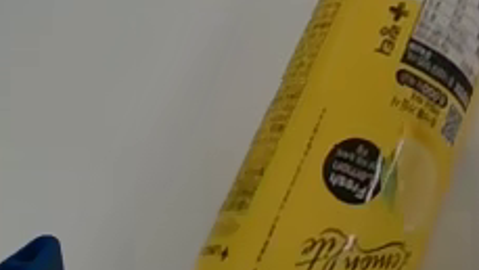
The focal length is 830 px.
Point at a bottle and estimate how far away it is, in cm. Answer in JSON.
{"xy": [352, 170], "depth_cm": 23.7}
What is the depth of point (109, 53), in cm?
35.5
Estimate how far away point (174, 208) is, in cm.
30.9
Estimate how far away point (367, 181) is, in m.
0.24
